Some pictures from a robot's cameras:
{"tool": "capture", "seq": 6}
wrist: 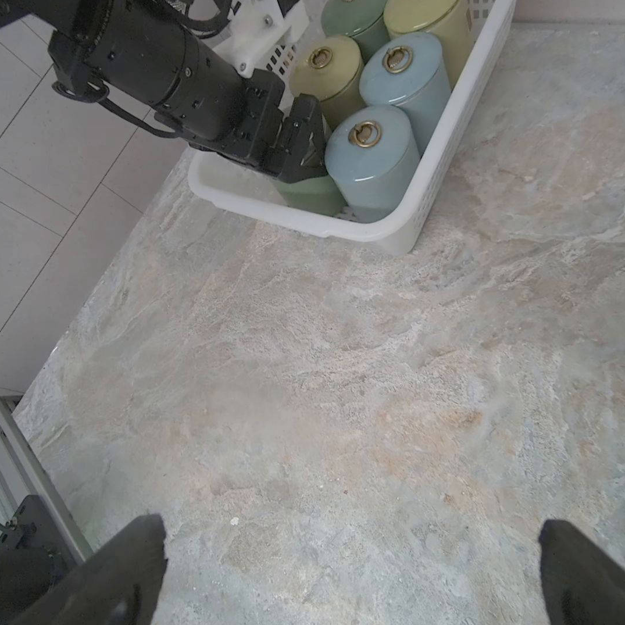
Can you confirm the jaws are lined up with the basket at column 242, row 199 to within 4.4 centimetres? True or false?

false

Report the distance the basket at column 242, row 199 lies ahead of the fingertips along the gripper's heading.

31.4 centimetres

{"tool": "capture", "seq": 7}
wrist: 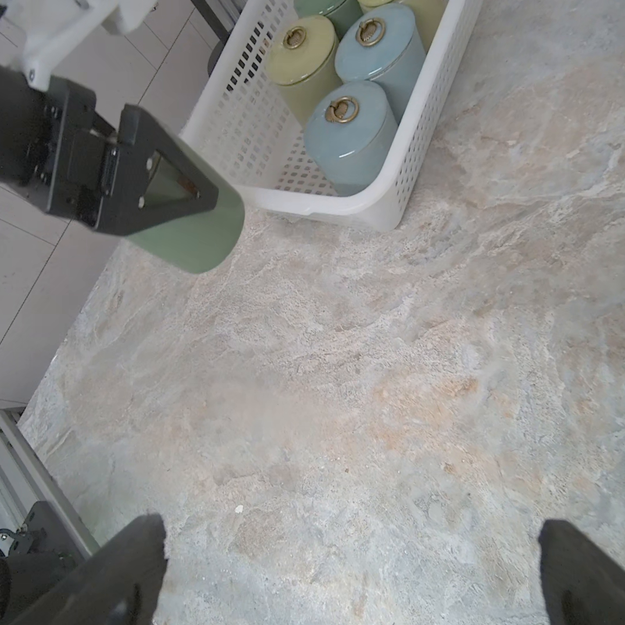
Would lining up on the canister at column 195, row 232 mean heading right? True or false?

false

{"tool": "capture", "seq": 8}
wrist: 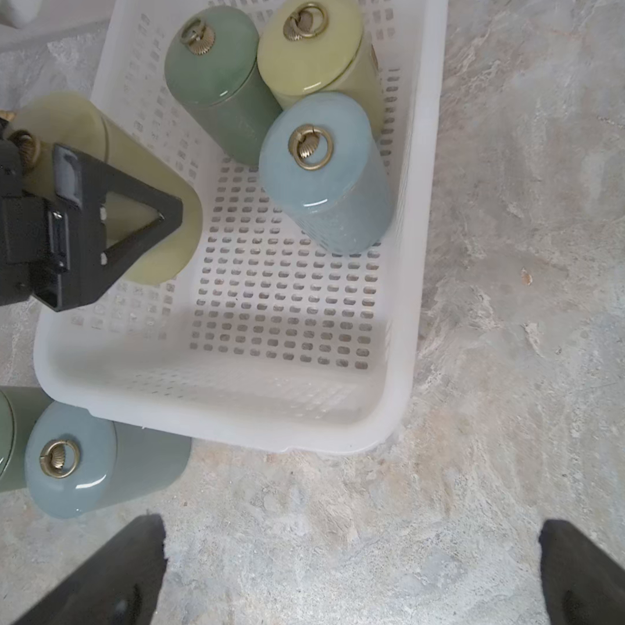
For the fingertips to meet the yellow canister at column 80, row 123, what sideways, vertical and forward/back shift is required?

left: 13.7 centimetres, then up: 7.8 centimetres, then forward: 15.1 centimetres

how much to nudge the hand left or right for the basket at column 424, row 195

right: 3.9 centimetres

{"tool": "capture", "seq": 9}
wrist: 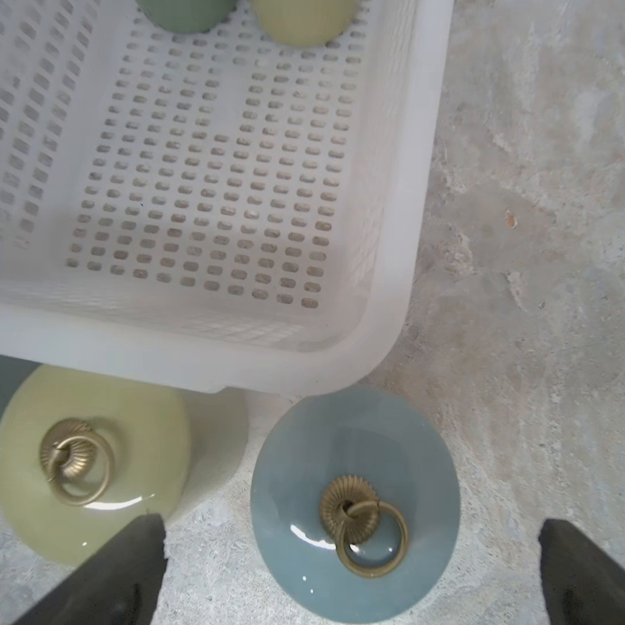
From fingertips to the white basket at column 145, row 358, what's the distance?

9.6 centimetres

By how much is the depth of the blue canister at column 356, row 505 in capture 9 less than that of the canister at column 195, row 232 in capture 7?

16.3 centimetres

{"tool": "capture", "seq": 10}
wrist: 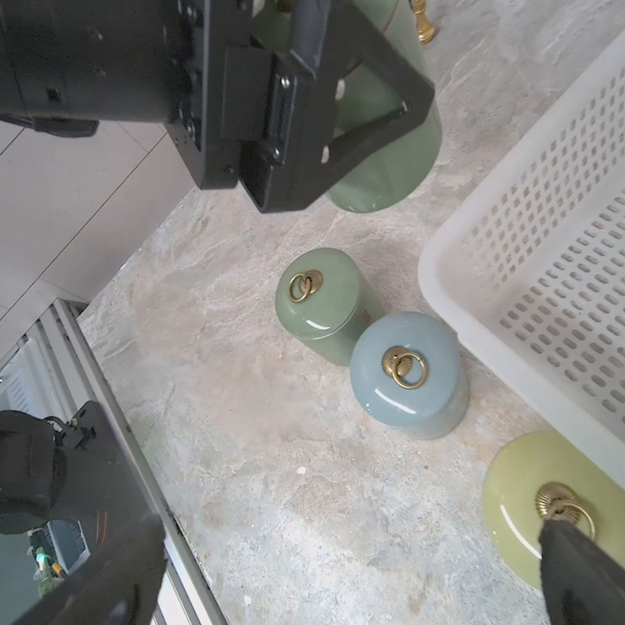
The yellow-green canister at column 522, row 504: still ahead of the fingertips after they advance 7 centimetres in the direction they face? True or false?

true

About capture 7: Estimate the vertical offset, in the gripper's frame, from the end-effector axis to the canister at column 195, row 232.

up: 0.2 centimetres

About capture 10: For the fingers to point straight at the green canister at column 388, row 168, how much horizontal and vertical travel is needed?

right: 1.8 centimetres, then up: 5.9 centimetres

